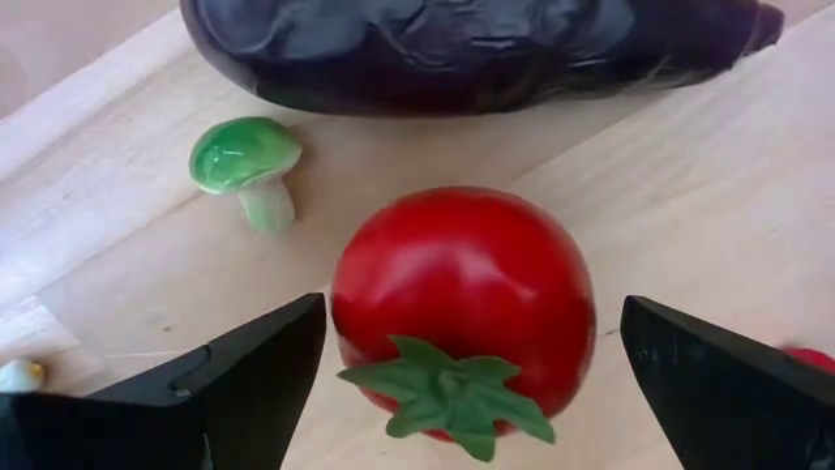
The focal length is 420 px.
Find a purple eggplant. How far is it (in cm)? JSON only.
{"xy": [471, 52], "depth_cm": 9.7}
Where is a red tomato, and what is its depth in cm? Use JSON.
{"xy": [455, 307], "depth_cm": 9.8}
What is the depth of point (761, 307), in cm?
17.1
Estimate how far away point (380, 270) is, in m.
0.102
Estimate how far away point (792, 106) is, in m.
0.146
